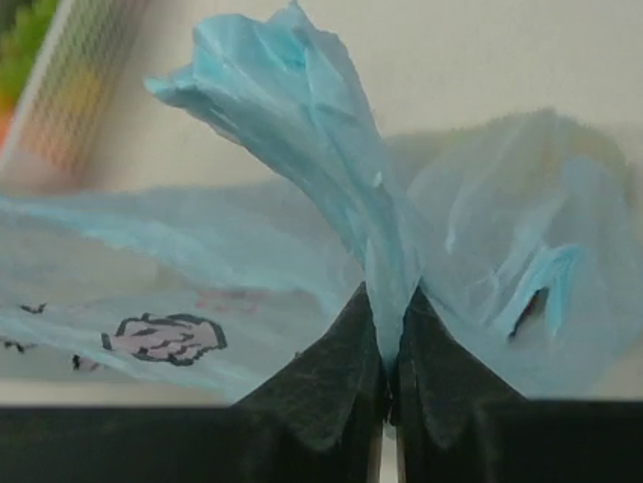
Where along the depth axis is the surface at <504, 20>, counting from the camera? Answer: Approximately 49.1 centimetres.
Along the viewing direction, how far away is the surface at <99, 117>? Answer: Approximately 67.4 centimetres.
Tell me the depth offset from the surface at <633, 259> to the surface at <598, 24>. Answer: Approximately 6.8 centimetres.
I'd like the distance from the camera to the surface at <586, 349>. Answer: Approximately 37.0 centimetres.
